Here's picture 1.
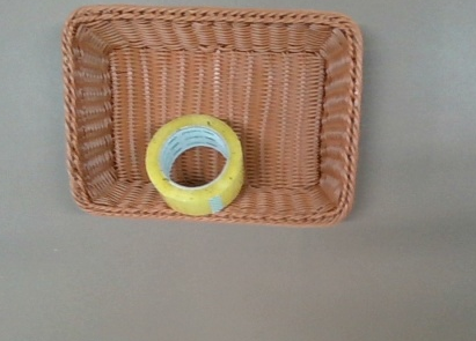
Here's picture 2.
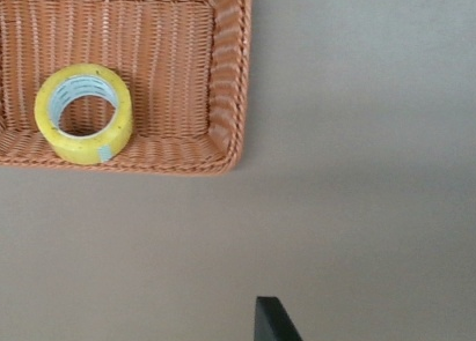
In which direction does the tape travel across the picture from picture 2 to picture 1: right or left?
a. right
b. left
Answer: a
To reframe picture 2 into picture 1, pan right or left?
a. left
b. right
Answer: a
